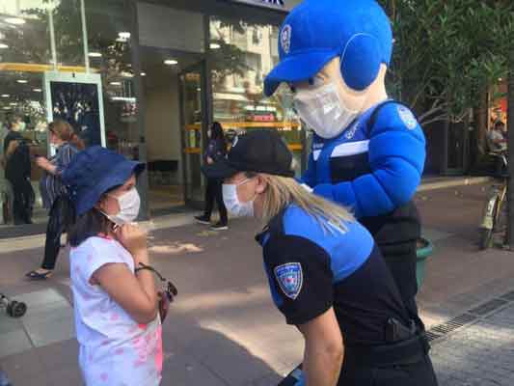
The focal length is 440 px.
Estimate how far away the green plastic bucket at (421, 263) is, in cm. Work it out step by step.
Edge pixels: (427, 238), (418, 289)
Physical size ≈ 39.8 cm
Size in the image = √((427 - 418)² + (289 - 238)²) = 52 px
Distance = focal length · physical size / size in the image = 440 · 39.8 / 52 = 336.8 cm
